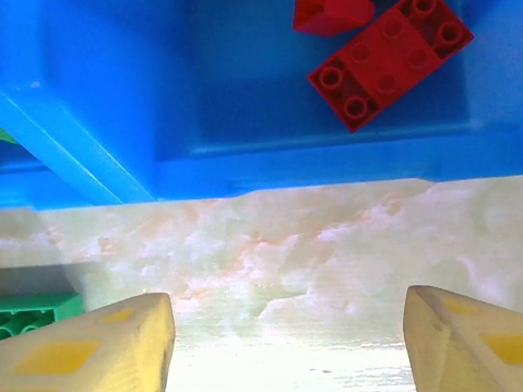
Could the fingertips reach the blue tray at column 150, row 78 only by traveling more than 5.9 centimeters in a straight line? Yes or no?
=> yes
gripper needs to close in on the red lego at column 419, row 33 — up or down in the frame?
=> up
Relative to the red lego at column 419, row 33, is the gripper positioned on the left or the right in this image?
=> left
